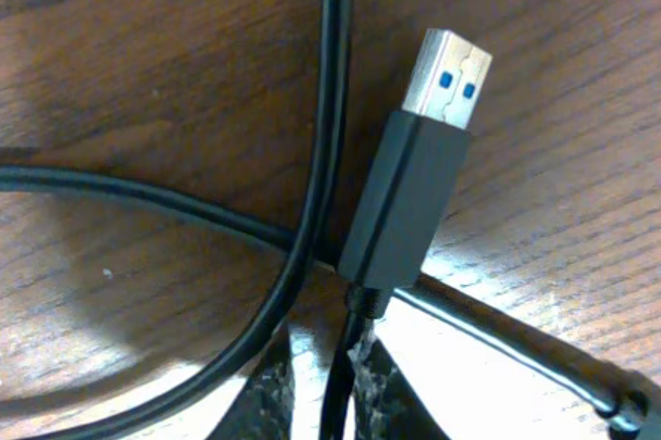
the black USB plug at 423,151 end-to-end length (cm): 4.1
the black USB plug at 423,151 aperture needed (cm): 1.3
